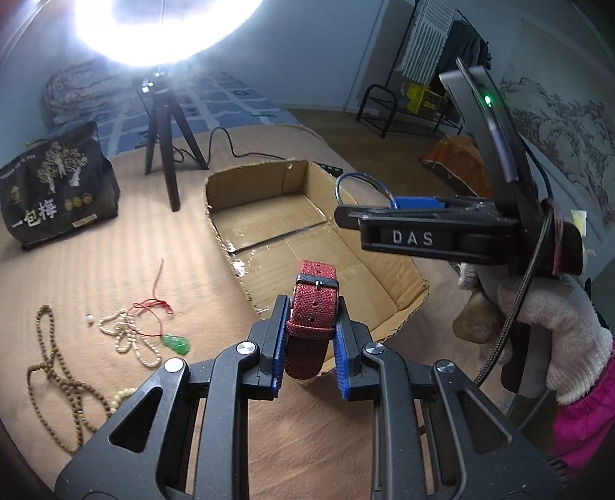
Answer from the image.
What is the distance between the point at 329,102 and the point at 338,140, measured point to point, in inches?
26.5 inches
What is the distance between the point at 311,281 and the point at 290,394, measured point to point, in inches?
6.0 inches
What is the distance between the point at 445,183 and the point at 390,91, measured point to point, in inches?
31.4 inches
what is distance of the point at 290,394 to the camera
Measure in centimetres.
19.1 centimetres
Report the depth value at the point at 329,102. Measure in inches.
70.6 inches
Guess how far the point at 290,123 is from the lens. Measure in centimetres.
62.7 centimetres
